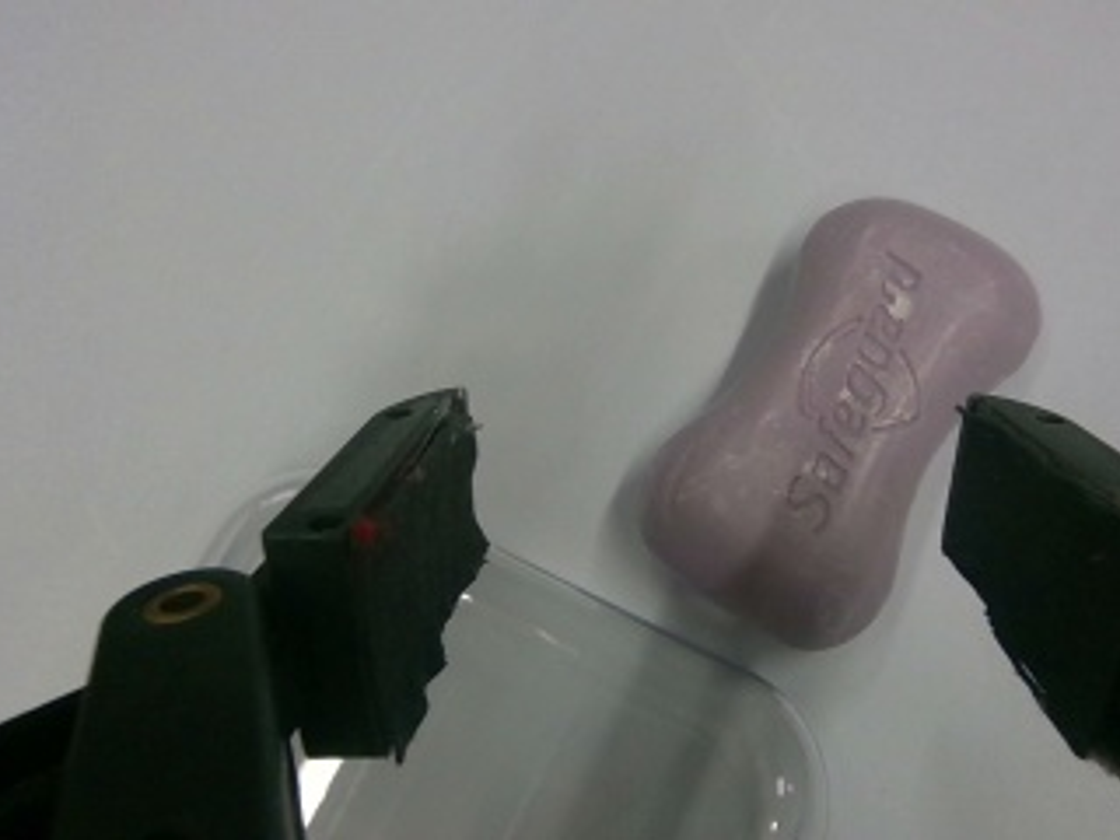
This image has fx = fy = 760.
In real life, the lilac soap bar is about 8.9 cm long.
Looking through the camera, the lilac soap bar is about 13.8 cm away.
